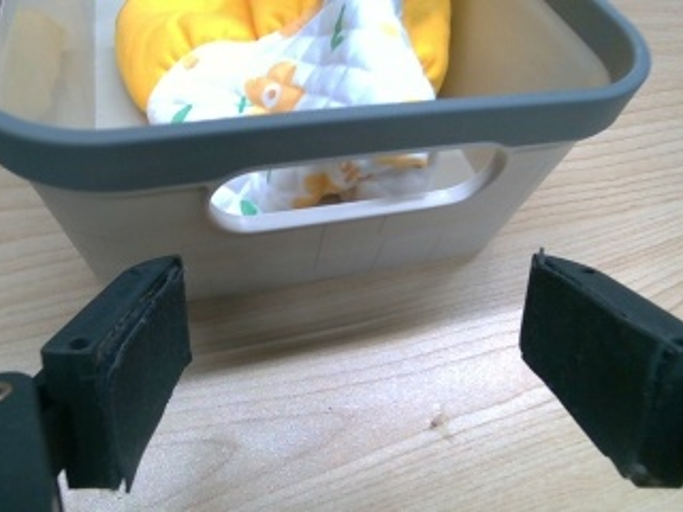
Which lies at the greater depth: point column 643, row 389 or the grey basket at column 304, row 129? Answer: the grey basket at column 304, row 129
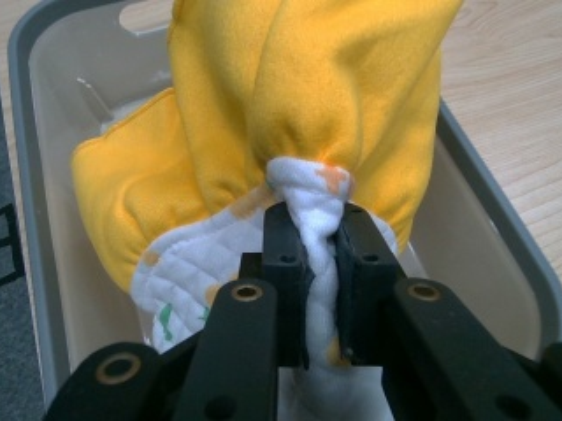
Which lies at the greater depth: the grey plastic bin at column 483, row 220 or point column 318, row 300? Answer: the grey plastic bin at column 483, row 220
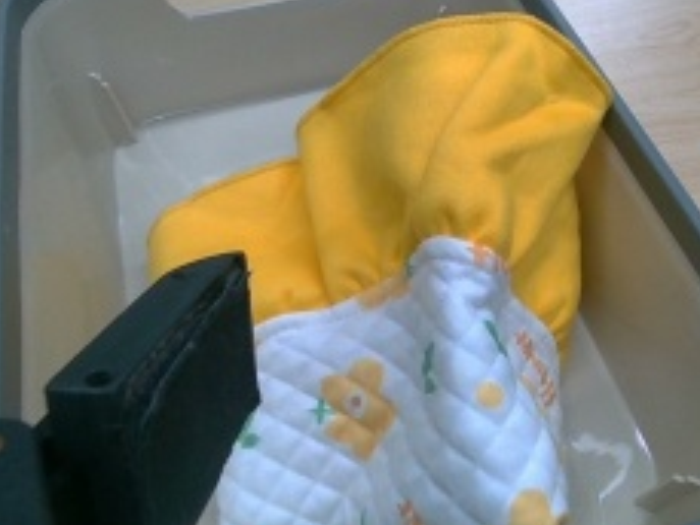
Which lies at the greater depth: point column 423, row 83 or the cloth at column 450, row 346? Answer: point column 423, row 83
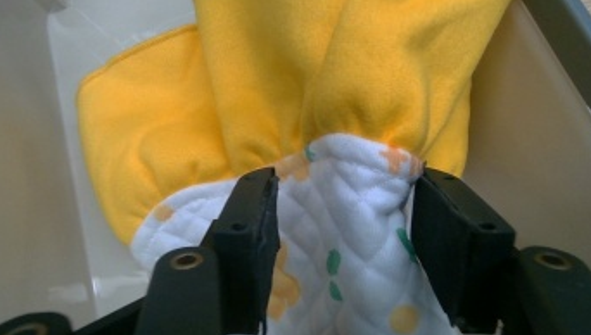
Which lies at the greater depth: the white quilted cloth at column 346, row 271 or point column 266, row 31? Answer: point column 266, row 31
